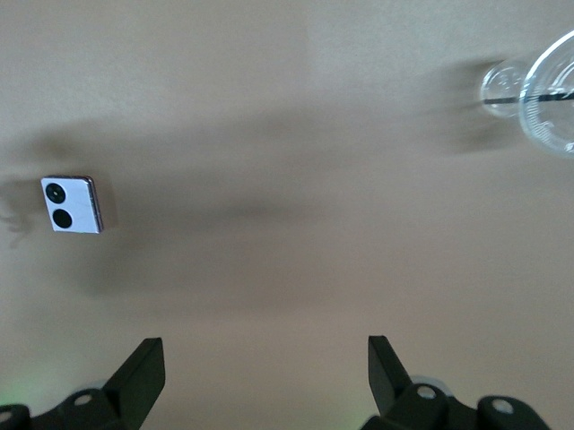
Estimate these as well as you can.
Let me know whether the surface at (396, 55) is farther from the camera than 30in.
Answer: No
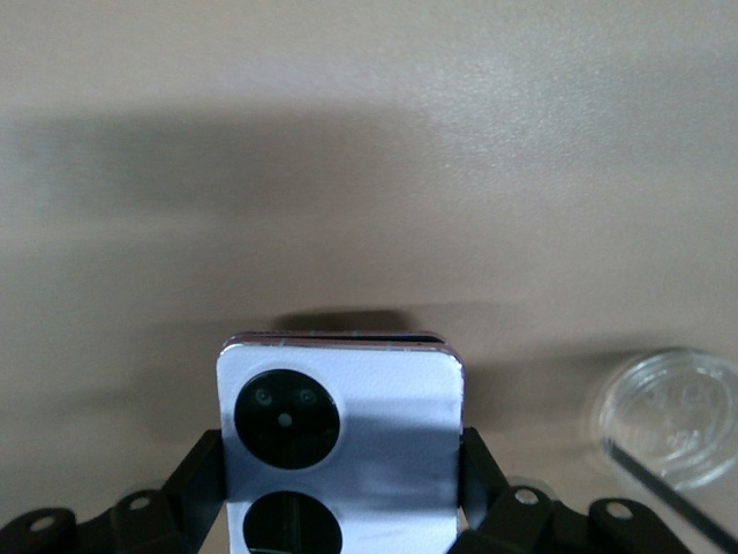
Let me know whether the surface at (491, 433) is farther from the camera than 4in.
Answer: Yes
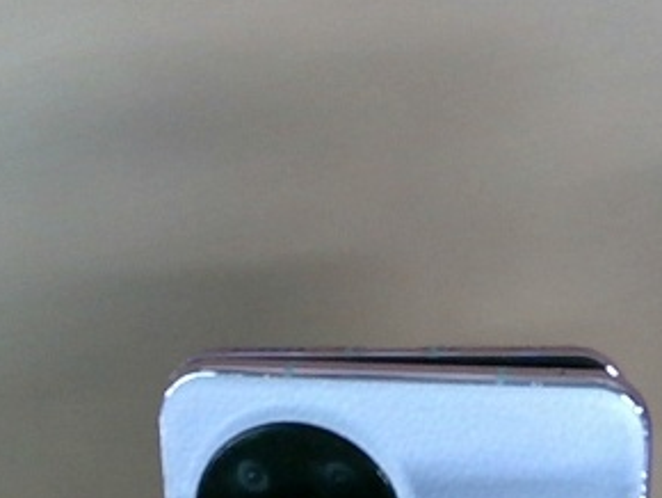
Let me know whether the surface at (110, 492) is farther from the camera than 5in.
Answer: Yes
